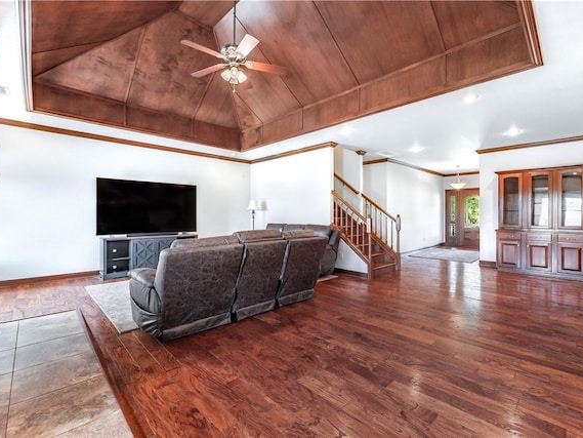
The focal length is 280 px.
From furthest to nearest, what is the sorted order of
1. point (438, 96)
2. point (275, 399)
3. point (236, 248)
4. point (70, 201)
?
point (70, 201)
point (438, 96)
point (236, 248)
point (275, 399)

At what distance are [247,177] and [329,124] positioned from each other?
12.1ft

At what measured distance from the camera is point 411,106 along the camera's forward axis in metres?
4.01

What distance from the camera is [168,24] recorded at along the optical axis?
426cm

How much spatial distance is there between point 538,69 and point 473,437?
353 centimetres

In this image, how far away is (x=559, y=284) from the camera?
478 cm

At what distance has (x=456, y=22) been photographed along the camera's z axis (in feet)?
10.3

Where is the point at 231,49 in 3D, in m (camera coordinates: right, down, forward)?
(-0.66, -1.86, 3.15)

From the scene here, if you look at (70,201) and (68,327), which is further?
(70,201)

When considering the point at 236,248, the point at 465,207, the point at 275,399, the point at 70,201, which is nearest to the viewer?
the point at 275,399

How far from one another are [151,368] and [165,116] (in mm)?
4934

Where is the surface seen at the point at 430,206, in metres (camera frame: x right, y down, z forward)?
(4.83, -0.43, 9.74)

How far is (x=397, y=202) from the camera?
822 centimetres

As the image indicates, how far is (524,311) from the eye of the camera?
345 centimetres

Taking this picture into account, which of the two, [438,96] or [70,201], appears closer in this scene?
[438,96]

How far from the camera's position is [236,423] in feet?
5.42

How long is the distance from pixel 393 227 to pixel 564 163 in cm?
366

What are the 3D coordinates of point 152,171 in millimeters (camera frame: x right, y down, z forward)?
(-3027, -1027, 6260)

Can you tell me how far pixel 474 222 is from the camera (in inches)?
390

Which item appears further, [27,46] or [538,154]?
[538,154]

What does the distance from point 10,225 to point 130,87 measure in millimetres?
2984

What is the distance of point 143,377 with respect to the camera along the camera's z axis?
2.11m

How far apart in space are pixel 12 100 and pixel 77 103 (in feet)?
2.65
